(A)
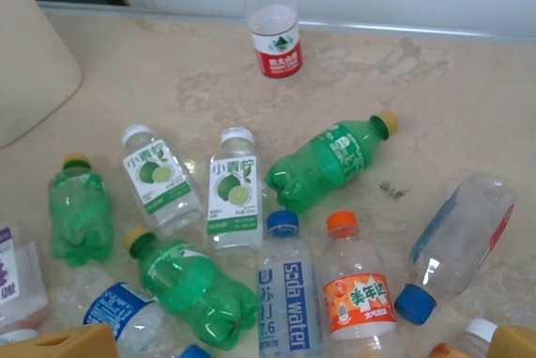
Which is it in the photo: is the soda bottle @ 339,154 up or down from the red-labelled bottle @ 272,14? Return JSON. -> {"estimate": "down"}
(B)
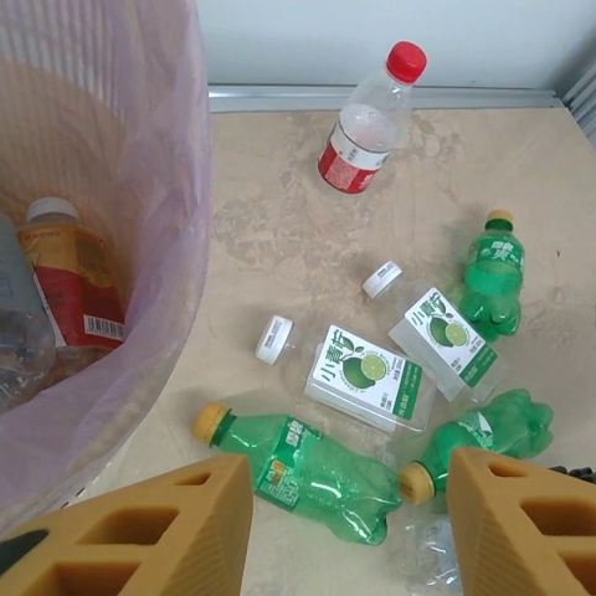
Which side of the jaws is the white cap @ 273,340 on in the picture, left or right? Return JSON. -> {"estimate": "left"}
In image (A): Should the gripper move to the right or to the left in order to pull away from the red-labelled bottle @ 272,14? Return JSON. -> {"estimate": "right"}
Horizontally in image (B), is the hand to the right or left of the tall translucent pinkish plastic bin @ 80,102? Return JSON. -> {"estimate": "right"}
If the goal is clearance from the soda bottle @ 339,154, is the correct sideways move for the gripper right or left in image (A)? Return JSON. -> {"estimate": "left"}
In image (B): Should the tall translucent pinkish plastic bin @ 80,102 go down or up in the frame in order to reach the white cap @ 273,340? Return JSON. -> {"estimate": "down"}
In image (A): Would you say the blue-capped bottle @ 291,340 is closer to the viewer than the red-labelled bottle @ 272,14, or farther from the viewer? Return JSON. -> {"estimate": "closer"}
